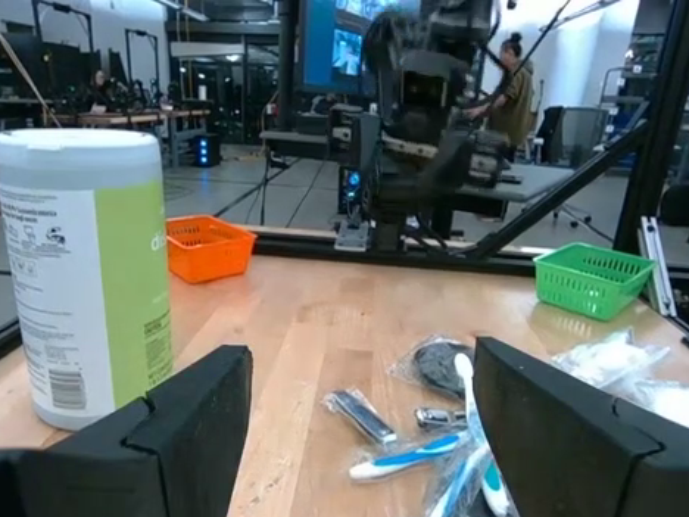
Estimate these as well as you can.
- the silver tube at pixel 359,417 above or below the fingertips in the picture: below
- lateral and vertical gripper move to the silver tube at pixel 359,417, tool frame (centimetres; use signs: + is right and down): [2.3, 18.6]
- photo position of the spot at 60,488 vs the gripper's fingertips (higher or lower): lower
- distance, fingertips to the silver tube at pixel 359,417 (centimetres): 29.0
